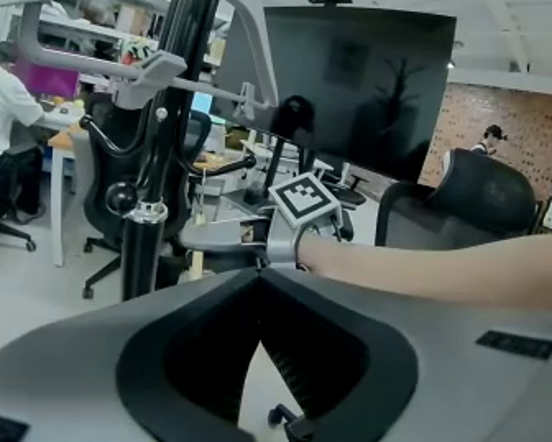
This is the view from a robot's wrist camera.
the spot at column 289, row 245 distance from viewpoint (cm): 26.2
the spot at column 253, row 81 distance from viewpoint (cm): 117.4
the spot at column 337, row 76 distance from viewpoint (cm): 94.9
